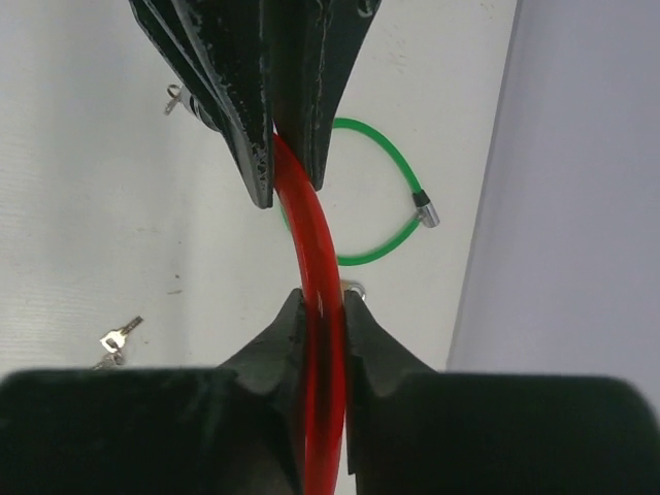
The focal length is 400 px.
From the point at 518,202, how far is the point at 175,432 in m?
0.705

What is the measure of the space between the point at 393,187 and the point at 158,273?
0.327 metres

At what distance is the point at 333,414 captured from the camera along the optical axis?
115 mm

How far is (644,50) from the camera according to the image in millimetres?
538

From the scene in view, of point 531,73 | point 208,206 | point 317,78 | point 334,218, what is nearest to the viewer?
point 317,78

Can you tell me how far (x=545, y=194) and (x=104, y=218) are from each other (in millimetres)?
600

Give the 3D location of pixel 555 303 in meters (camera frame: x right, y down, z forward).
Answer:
(0.329, 0.079, 0.586)

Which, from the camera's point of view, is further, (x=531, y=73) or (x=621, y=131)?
(x=531, y=73)

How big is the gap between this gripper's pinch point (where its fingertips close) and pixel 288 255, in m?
0.340

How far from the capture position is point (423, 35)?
0.562 metres

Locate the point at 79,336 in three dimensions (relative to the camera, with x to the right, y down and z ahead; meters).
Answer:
(-0.236, 0.081, 0.372)

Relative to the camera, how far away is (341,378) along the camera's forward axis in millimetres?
117

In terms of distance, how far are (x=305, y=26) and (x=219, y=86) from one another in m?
0.026

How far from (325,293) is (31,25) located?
37.2 centimetres

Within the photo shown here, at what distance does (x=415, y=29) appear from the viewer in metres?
0.552

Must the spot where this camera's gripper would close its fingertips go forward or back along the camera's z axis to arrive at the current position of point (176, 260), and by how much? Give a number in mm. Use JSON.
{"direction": "forward", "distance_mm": 264}

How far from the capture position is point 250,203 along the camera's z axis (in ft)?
1.476

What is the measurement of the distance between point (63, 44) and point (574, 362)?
0.692 meters

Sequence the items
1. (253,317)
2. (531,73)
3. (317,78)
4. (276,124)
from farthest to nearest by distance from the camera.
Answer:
(531,73) > (253,317) > (276,124) > (317,78)

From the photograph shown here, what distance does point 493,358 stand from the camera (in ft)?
2.143

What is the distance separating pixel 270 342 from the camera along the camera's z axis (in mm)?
93

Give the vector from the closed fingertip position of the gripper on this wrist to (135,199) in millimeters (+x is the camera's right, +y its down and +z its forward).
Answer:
(-187, -66, 235)

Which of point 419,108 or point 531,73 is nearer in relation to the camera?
point 419,108

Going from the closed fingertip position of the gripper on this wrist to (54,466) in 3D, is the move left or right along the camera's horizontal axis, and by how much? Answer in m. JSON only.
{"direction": "left", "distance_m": 0.019}

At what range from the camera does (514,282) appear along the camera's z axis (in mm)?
641

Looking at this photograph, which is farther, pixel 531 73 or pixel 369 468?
pixel 531 73

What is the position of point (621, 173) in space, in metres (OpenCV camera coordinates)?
(0.393, -0.104, 0.539)
